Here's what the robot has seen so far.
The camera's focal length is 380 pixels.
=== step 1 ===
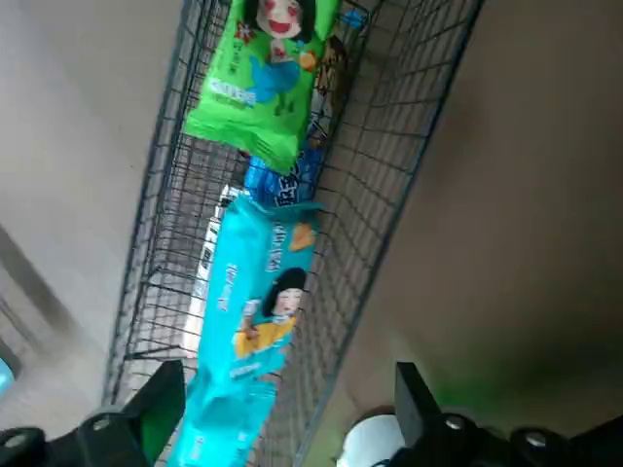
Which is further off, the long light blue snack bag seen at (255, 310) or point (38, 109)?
Point (38, 109).
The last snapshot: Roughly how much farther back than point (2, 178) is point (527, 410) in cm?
About 15.5cm.
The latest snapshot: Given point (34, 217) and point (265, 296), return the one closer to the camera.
Point (265, 296).
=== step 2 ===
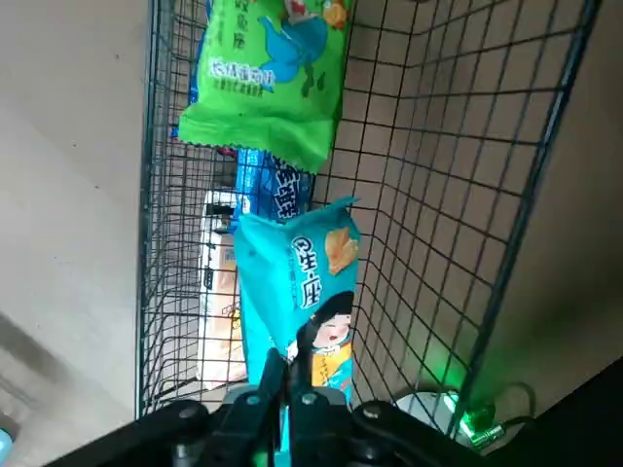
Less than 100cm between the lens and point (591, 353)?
Yes.
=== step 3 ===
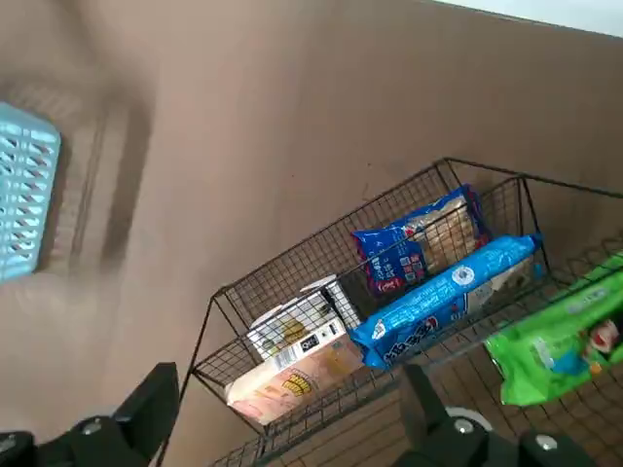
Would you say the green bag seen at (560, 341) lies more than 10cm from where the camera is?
Yes.
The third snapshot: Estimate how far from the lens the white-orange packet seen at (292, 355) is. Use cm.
About 41.9cm.
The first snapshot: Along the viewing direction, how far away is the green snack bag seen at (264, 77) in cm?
About 16.4cm.
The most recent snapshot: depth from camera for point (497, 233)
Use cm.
About 59.5cm.
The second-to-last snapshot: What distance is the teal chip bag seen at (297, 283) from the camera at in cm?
About 14.0cm.
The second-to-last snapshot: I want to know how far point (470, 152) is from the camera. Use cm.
About 55.2cm.
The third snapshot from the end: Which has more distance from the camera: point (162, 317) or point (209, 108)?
Point (162, 317).
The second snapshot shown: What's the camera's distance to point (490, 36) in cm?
About 50.8cm.
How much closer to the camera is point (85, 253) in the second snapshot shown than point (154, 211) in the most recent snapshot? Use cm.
10.5cm.
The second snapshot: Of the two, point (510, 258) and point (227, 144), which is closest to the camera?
Point (510, 258).
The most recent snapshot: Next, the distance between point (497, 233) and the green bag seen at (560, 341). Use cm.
About 41.3cm.
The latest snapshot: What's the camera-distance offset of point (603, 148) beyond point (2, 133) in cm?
About 10.4cm.
